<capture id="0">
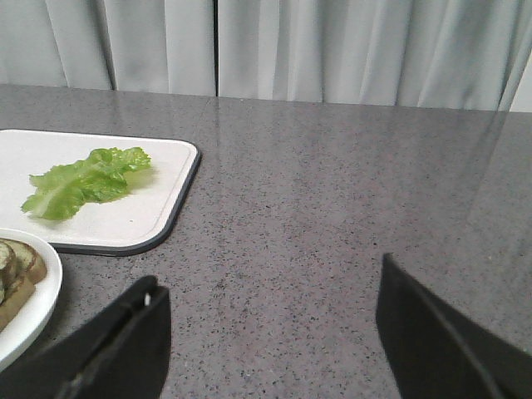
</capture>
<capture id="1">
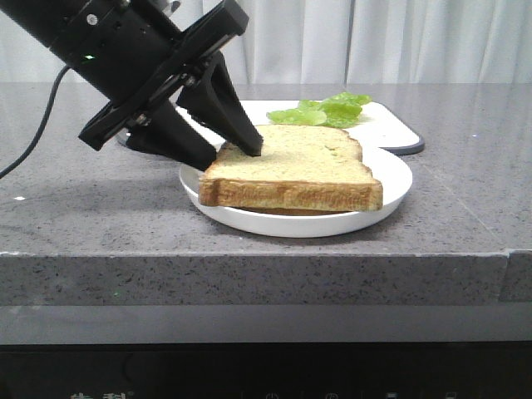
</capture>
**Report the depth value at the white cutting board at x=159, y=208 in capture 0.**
0.452 m.

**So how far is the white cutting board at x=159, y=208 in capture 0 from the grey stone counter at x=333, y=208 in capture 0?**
0.198 m.

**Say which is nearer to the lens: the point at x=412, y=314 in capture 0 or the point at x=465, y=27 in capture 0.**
The point at x=412, y=314 in capture 0.

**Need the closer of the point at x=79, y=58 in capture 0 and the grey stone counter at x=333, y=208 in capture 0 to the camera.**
The grey stone counter at x=333, y=208 in capture 0.

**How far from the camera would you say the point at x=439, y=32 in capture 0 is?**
0.691 m.

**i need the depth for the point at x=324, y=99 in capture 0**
0.776 m.

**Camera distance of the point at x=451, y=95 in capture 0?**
0.755 m.

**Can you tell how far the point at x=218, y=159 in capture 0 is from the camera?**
0.566 m.

